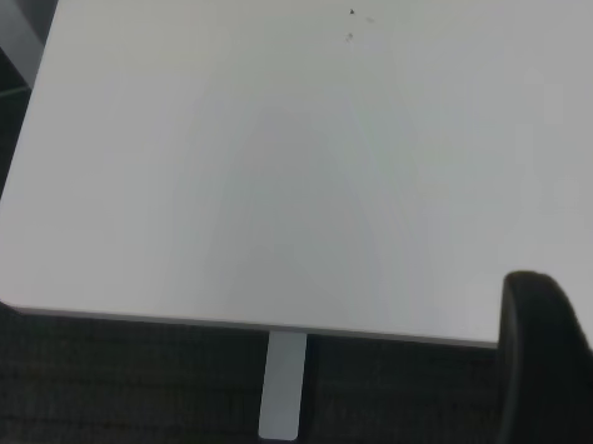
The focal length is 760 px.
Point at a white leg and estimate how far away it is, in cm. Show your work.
Location: (282, 399)
Edges: (262, 384), (302, 388)
Size in pixels = sqrt((302 - 262)^2 + (388 - 384)^2) = 40 px
Physical size: about 6.2 cm
Depth = focal length * physical size / size in pixels = 760 * 6.2 / 40 = 117.8 cm
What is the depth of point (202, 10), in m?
0.559
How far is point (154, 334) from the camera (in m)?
1.242
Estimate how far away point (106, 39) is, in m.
0.548
